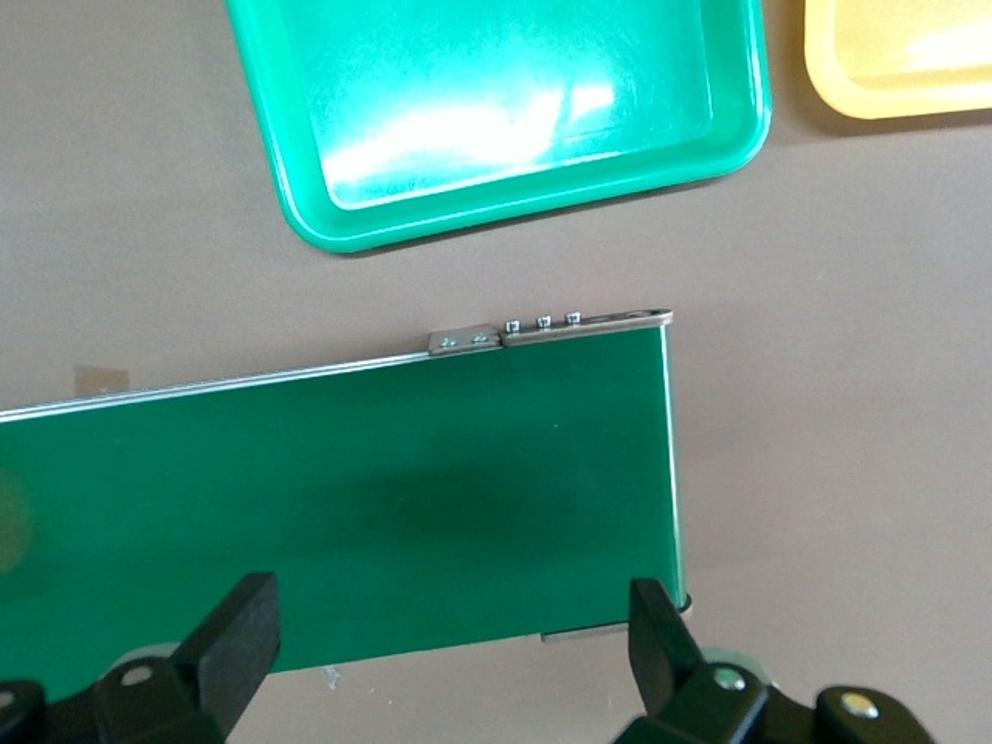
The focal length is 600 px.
Q1. fingertips to the yellow tray @ (884,58) under 65 cm?
A1. Yes

Q2. how far is the green tray @ (414,117) off the gripper centerline, left or right?
A2. 3.3 cm to the left

Q3. How far forward along the gripper's axis does the green tray @ (414,117) sit relative to the gripper's fingertips?
A3. About 17.4 cm

